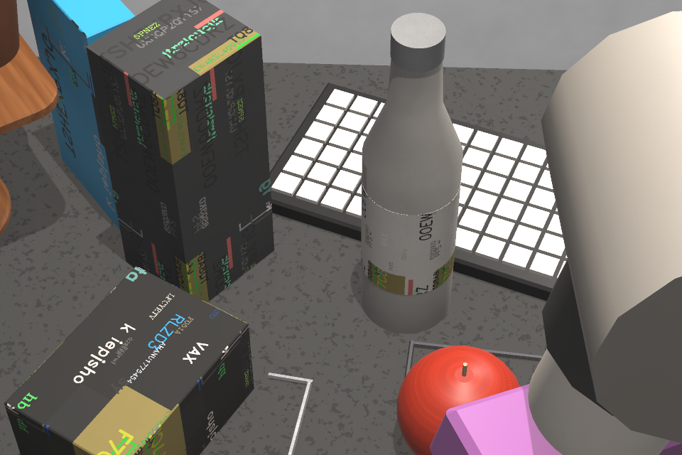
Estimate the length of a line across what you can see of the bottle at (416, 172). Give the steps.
Actual size: about 5.8 cm
Endpoints: (362, 171), (460, 174)
Size in the image = sqrt((460 - 362)^2 + (174 - 171)^2) = 98 px
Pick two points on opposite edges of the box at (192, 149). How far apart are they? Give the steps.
Actual size: about 10.2 cm
Endpoints: (108, 165), (266, 136)
Size in the image = sqrt((266 - 108)^2 + (165 - 136)^2) = 161 px
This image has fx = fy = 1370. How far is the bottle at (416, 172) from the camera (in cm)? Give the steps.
Distance = focal length * actual size / size in the image = 1370 * 5.8 / 98 = 81.1 cm
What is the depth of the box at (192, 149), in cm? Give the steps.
Distance = focal length * actual size / size in the image = 1370 * 10.2 / 161 = 86.8 cm
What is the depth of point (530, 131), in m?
1.025
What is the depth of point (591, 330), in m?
0.454
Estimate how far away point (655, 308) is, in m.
0.431
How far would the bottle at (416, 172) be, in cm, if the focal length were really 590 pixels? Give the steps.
Distance = focal length * actual size / size in the image = 590 * 5.8 / 98 = 34.9 cm
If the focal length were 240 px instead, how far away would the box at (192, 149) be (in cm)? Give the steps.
Distance = focal length * actual size / size in the image = 240 * 10.2 / 161 = 15.2 cm
